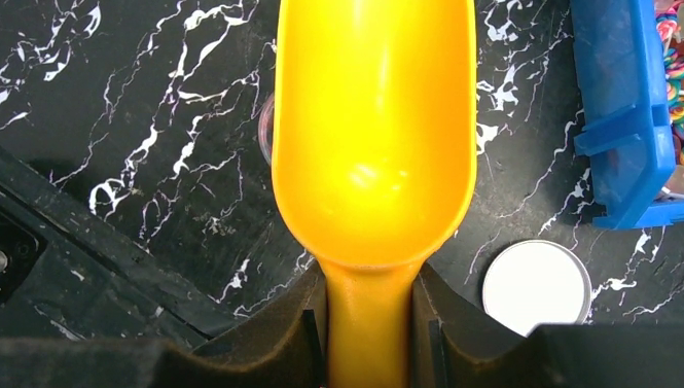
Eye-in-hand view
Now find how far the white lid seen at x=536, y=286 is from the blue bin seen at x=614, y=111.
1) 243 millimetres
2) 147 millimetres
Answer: 2
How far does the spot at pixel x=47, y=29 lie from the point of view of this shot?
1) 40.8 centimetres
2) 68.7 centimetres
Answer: 1
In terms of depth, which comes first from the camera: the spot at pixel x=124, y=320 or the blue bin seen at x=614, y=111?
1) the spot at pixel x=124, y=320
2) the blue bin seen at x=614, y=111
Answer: 2
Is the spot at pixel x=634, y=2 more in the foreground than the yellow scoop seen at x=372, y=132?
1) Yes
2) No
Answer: 2
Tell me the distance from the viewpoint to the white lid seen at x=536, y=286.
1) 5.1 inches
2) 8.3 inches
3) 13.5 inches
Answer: 3
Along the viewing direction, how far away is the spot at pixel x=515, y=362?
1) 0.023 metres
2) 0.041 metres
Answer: 2
